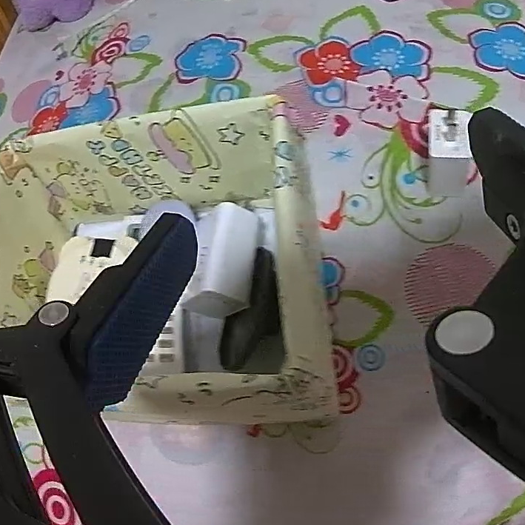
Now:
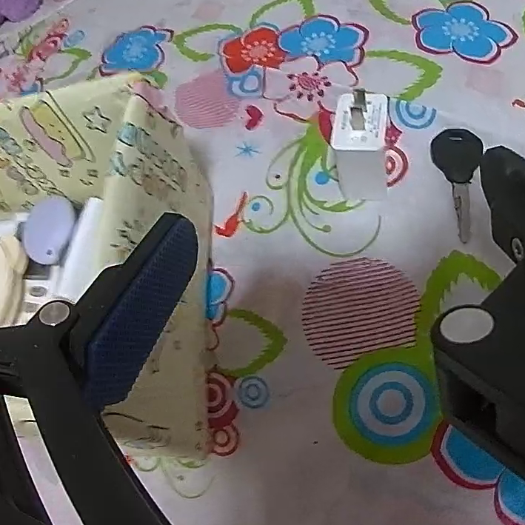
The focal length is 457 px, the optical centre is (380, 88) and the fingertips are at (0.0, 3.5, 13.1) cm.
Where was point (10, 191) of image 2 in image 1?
[121, 196]
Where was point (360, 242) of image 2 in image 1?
[447, 231]
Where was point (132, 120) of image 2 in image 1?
[284, 138]
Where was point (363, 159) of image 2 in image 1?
[455, 165]
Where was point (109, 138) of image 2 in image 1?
[242, 149]
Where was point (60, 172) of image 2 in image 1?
[180, 179]
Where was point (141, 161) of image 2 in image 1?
[295, 172]
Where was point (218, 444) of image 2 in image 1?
[342, 404]
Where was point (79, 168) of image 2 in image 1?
[201, 175]
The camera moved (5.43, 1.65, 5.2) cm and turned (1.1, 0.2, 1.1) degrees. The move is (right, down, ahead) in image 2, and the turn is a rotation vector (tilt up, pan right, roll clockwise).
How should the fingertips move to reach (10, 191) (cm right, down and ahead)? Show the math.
In image 1: (121, 196)
Lens distortion: too large to triangulate
Depth ~ 20.3 cm
Right of the camera ~ -22.4 cm
Down from the camera ~ 6.2 cm
Offset = (right, down, depth) - fingertips = (-22.4, 6.2, 20.3) - (0.0, 3.5, 13.1) = (-22.4, 2.7, 7.2) cm
Between the fingers? no
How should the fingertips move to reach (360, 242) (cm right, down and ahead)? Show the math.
In image 1: (447, 231)
Lens distortion: small
Without the rotation = (447, 231) rotated by (-1.1, -0.2, -1.1) degrees = (449, 239)
Disparity in x = 449 - 360 = 89 px
Pixels from centre = 449 - 380 = 69 px
Depth = (focal length * move right - pixels from centre * move ahead) / disparity = (457 * 5.43 - 69 * 5.2) / 89 = (2481.51 - 358.8) / 89 = 2122.71 / 89 = 23.9 cm
Right of the camera ~ -1.1 cm
Down from the camera ~ 8.4 cm
Offset = (right, down, depth) - fingertips = (-1.1, 8.4, 23.9) - (0.0, 3.5, 13.1) = (-1.1, 4.9, 10.8) cm
Between the fingers? no
